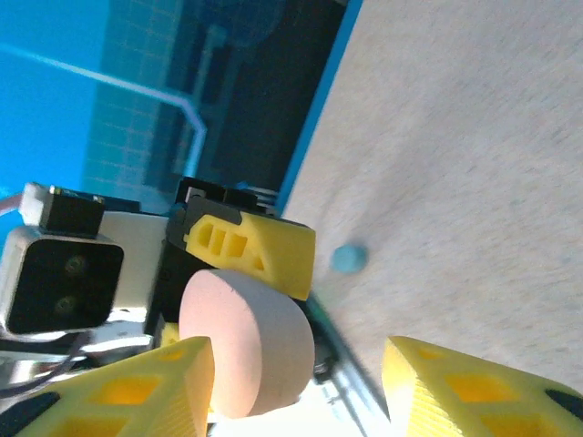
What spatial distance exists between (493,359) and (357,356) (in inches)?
8.02

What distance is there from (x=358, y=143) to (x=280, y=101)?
25.5cm

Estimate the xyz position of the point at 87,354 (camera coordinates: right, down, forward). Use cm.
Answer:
(-26.8, 17.3, 46.2)

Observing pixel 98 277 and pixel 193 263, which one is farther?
pixel 193 263

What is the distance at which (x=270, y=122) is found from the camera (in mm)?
780

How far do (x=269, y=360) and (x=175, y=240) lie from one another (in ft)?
0.299

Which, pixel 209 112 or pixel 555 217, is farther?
pixel 209 112

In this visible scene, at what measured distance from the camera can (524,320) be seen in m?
0.321

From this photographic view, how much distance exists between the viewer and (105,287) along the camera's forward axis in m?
0.162

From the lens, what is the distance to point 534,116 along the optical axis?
34.4cm

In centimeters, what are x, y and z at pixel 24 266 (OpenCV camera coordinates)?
(-10.4, 1.7, 13.6)

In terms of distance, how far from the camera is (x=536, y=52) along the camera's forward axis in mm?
355

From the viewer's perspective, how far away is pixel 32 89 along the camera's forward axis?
606mm

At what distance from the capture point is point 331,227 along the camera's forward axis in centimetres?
62.3

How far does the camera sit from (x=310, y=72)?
2.499 feet

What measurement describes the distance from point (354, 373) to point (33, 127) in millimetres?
683

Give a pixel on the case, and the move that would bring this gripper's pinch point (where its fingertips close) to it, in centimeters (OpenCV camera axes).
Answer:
[247,341], offset (-1.4, 0.0, 0.9)

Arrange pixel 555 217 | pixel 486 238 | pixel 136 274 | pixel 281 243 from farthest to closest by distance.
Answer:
pixel 486 238
pixel 555 217
pixel 136 274
pixel 281 243
